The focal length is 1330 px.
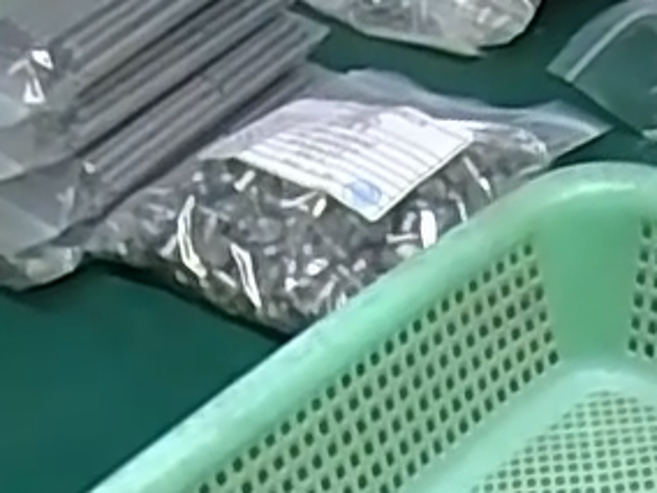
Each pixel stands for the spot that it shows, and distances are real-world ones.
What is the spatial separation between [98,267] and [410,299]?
205mm

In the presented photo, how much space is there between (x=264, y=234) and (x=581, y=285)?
0.458ft

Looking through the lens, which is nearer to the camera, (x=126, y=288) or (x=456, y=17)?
(x=126, y=288)

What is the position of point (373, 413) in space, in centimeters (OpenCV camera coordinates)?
(1.4, 5.2, 41.1)

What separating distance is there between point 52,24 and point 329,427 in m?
0.226

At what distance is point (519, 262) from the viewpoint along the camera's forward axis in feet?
1.419

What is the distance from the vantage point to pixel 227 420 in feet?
1.234

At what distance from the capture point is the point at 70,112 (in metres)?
0.548

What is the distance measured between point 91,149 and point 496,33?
218 millimetres

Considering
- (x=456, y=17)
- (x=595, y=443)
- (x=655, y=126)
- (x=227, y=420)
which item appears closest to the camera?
(x=227, y=420)

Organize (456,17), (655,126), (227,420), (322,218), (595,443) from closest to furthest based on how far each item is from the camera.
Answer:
1. (227,420)
2. (595,443)
3. (322,218)
4. (655,126)
5. (456,17)

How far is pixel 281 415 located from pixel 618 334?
0.133 m

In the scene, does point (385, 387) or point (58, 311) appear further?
point (58, 311)

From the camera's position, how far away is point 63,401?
564 millimetres

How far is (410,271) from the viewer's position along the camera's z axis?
0.408 meters

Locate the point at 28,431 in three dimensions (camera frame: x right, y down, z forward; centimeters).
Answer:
(-12.2, 7.6, 55.6)

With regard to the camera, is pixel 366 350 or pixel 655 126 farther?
pixel 655 126

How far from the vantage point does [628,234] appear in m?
0.433

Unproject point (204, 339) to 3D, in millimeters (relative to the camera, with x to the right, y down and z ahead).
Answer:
(-53, 40, 583)

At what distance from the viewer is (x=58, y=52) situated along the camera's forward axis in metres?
0.533

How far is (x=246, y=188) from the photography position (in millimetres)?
547

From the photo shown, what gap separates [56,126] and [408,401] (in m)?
0.208

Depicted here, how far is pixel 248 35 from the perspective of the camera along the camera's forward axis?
0.613m
